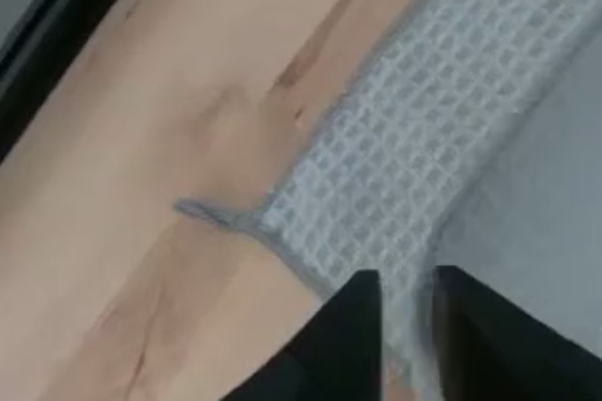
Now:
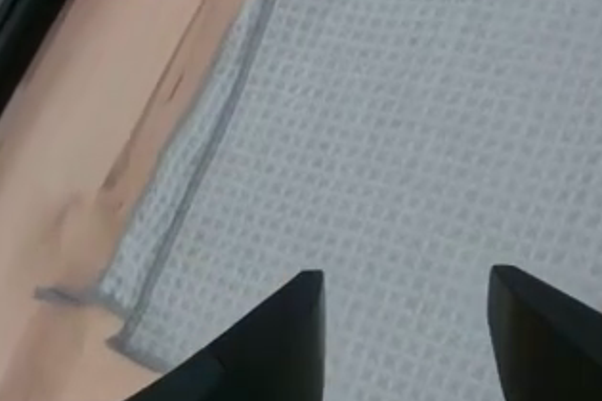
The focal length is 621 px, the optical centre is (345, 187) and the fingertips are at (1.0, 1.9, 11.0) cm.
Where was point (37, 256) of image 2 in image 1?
[180, 154]
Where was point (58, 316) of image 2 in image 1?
[202, 235]
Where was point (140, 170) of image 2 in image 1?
[336, 71]
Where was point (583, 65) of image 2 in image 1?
out of view
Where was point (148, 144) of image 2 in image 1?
[352, 37]
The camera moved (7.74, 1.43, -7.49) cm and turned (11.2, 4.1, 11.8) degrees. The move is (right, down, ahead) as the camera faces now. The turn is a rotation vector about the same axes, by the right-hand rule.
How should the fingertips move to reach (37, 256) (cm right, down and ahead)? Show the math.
Match in image 1: (180, 154)
Lens distortion: small
Without the rotation = (180, 154) rotated by (-11.2, -4.1, -11.8) degrees = (138, 317)
Shift in x = 138 - 37 = 101 px
Pixels from centre = 138 - 345 = -207 px
Depth = (focal length * move right - pixels from centre * move ahead) / shift = (621 * 7.74 - (-207) * (-7.49)) / 101 = (4806.54 - 1550.43) / 101 = 3256.11 / 101 = 32.2 cm
Right of the camera ~ -16.1 cm
Down from the camera ~ 3.6 cm
From the fingertips = (right, down, depth) - fingertips = (-16.1, 3.6, 32.2) - (1.0, 1.9, 11.0) = (-17.1, 1.7, 21.2) cm
Would the fingertips close on that exact spot? no
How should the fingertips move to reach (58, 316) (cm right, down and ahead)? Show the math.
Match in image 1: (202, 235)
Lens distortion: small
Without the rotation = (202, 235) rotated by (-11.2, -4.1, -11.8) degrees = (174, 397)
Shift in x = 174 - 58 = 116 px
Pixels from centre = 174 - 345 = -171 px
Depth = (focal length * move right - pixels from centre * move ahead) / shift = (621 * 7.74 - (-171) * (-7.49)) / 116 = (4806.54 - 1280.79) / 116 = 3525.75 / 116 = 30.4 cm
Right of the camera ~ -14.2 cm
Down from the camera ~ 6.3 cm
From the fingertips = (right, down, depth) - fingertips = (-14.2, 6.3, 30.4) - (1.0, 1.9, 11.0) = (-15.2, 4.4, 19.4) cm
Would the fingertips close on that exact spot? no
